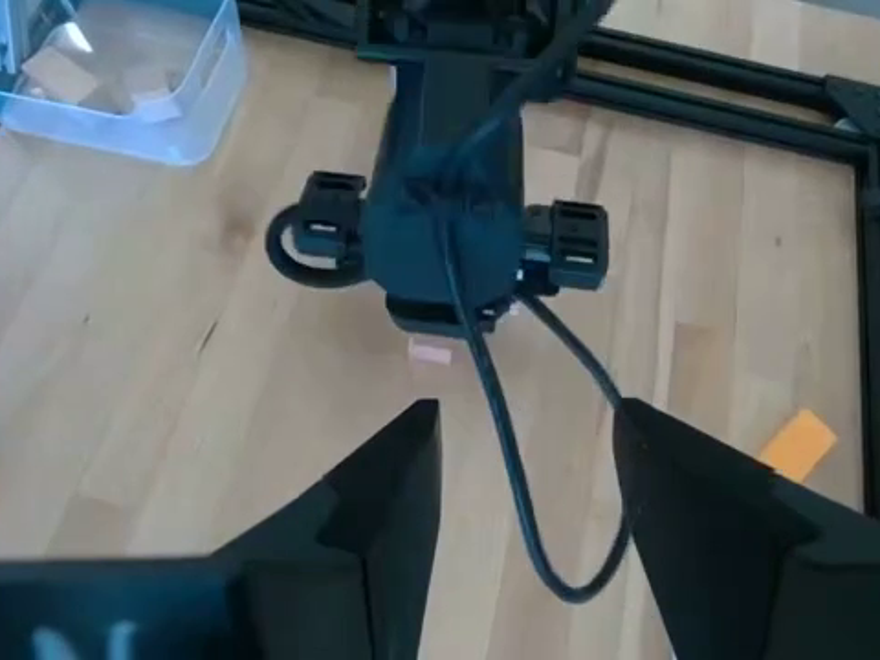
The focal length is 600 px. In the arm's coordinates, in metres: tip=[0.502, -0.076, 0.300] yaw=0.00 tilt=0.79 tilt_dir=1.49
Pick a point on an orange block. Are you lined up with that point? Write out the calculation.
Orange block: at (794, 450)
Where the gripper would land, going straight down: (454, 554)
Offset right in the image ≈ 0.240 m
Offset up in the image ≈ 0.069 m
Image right, in the arm's axes = (cos(yaw), sin(yaw)) = (cos(0.00), sin(0.00)) = (1.000, 0.000)
Image up, in the arm's axes = (-sin(yaw), cos(yaw)) = (0.000, 1.000)
Move = offset right × image right + offset up × image up = 0.240 × (1.000, 0.000) + 0.069 × (0.000, 1.000) = (0.240, 0.069) m
Target = tip + move = (0.502, -0.076) + (0.240, 0.069) = (0.742, -0.007) m
Distance to move = √(0.240² + 0.069²) = 0.250 m
Lined up (within 0.02 m)? 0.250 ≥ 0.02, so no
